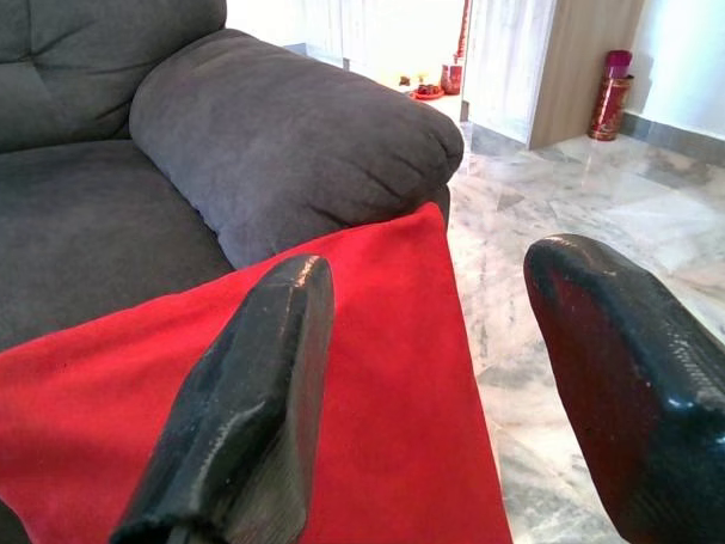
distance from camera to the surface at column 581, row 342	78 millimeters
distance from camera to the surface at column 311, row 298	76 millimeters
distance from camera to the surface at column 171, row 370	341 millimeters
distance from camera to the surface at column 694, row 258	1238 millimeters
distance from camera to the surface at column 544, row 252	92 millimeters
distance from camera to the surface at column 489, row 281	1178 millimeters
